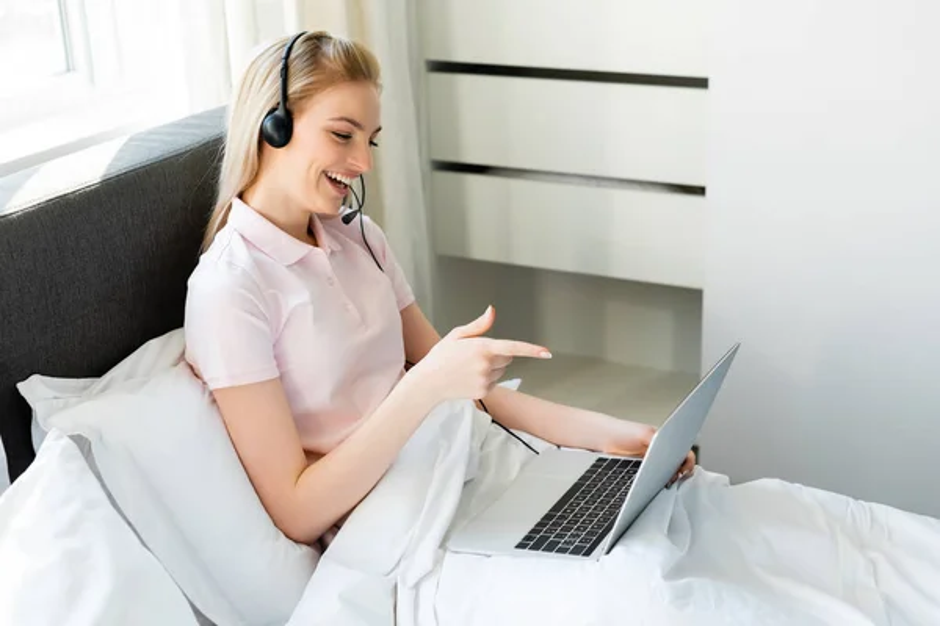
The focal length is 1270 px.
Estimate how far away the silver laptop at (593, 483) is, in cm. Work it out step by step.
Edges: (444, 544), (718, 392)
True span: about 40.4 cm
Span in the image = sqrt((718 - 444)^2 + (544 - 392)^2) = 313 px
Depth = focal length * true span / span in the image = 1270 * 40.4 / 313 = 163.9 cm
